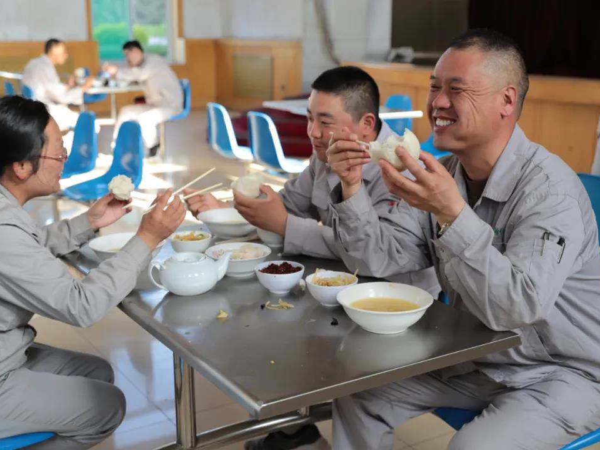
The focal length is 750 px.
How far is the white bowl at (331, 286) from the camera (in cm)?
176.3
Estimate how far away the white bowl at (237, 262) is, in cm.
199.8
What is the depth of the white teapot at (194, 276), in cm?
182.4
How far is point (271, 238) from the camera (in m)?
2.315
